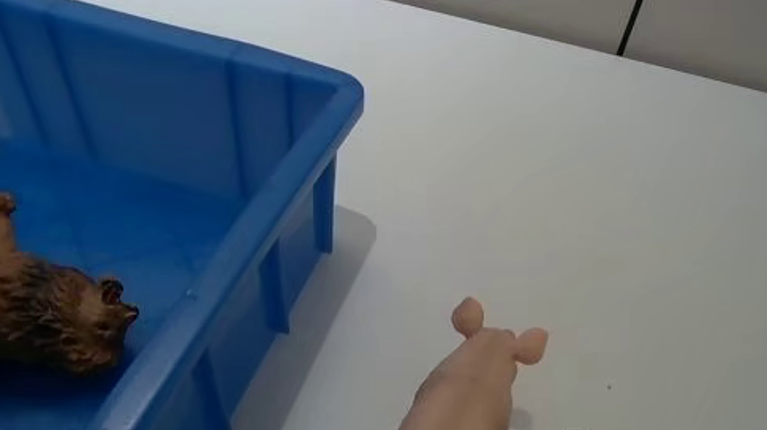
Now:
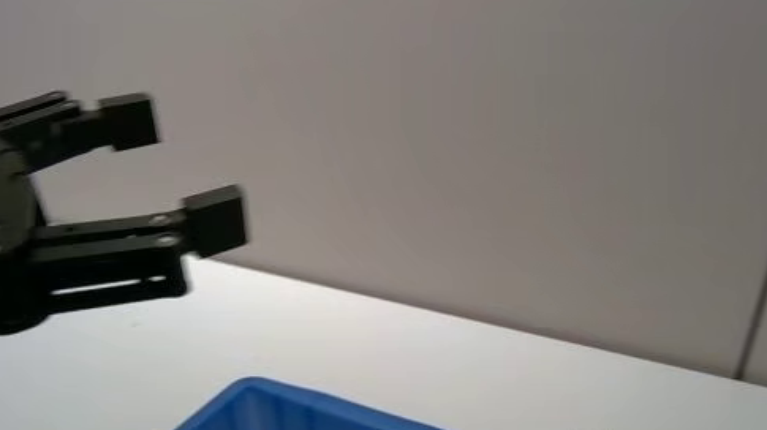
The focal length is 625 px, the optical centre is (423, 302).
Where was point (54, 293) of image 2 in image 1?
moved
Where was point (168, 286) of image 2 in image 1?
moved
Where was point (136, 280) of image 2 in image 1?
moved
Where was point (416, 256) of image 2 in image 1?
out of view
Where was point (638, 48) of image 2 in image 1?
out of view
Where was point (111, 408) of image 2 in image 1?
out of view
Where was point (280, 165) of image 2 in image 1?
out of view
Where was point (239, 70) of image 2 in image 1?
out of view
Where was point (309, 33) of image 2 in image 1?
out of view
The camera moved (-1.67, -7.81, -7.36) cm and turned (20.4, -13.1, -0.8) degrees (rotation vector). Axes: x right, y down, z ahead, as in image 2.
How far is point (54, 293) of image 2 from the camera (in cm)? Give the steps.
In image 1: it moved, so can't triangulate
Estimated depth ≈ 17.0 cm
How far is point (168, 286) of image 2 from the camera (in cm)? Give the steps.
In image 1: it moved, so can't triangulate
Estimated depth ≈ 17.7 cm
